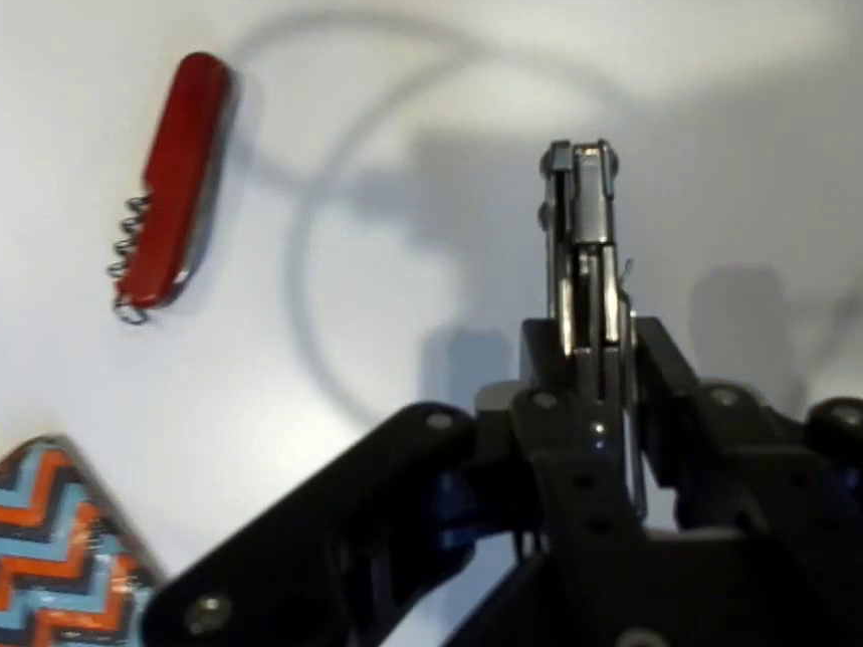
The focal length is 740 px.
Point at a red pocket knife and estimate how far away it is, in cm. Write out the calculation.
Pixel: (178, 179)
Endpoints: (137, 323), (216, 57)
Apparent span = √((216 - 137)² + (323 - 57)²) = 277 px
True span ≈ 9.9 cm
Distance = focal length × true span / apparent span = 740 × 9.9 / 277 = 26.4 cm
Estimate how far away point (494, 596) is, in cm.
8.8
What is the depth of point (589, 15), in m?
0.279
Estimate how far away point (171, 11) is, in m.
0.273
